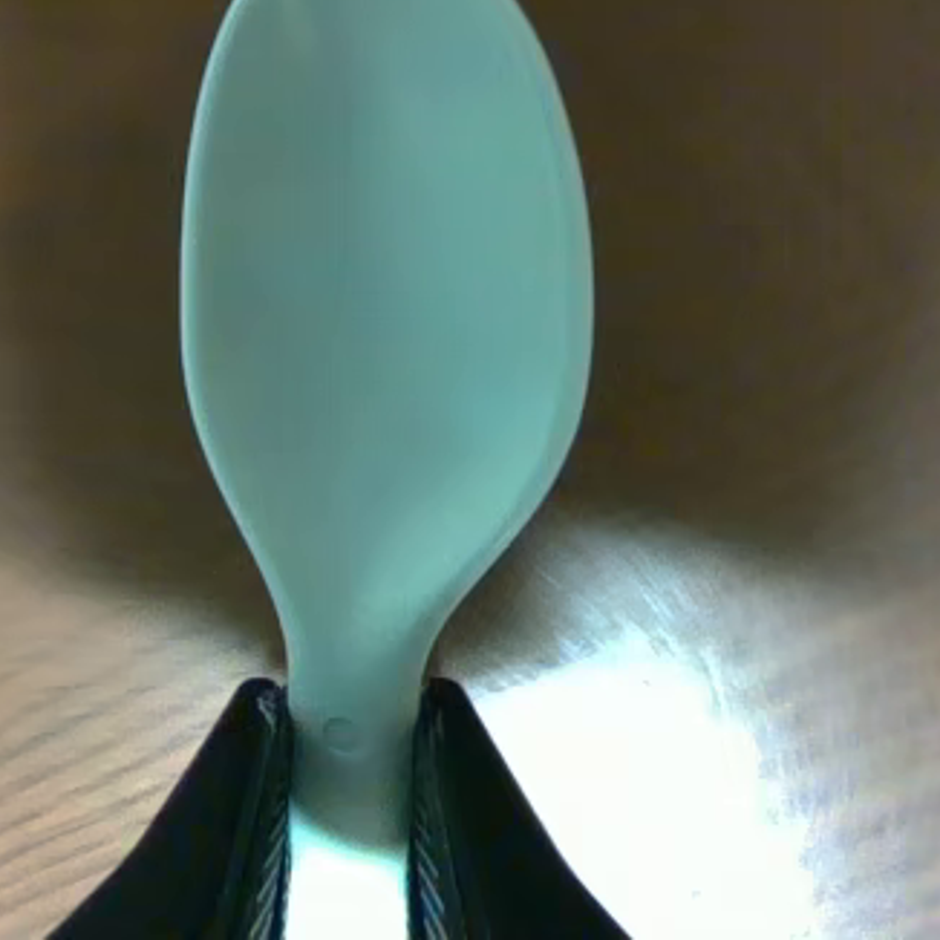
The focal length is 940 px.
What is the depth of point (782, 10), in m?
0.080
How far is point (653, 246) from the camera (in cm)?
8.7
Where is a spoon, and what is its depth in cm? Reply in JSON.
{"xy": [387, 307], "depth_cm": 8.5}
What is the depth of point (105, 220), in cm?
9.4
